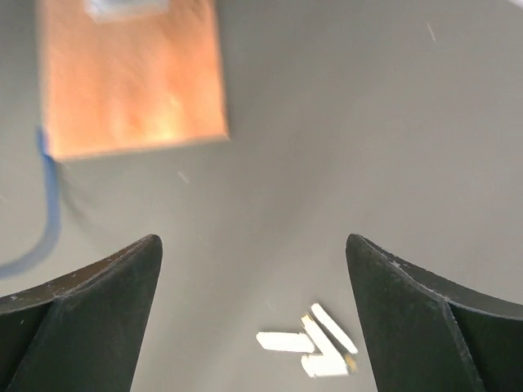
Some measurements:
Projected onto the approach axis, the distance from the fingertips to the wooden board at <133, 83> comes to 282 millimeters.
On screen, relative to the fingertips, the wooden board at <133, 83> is higher.
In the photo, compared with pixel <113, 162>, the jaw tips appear lower.
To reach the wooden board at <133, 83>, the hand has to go left.
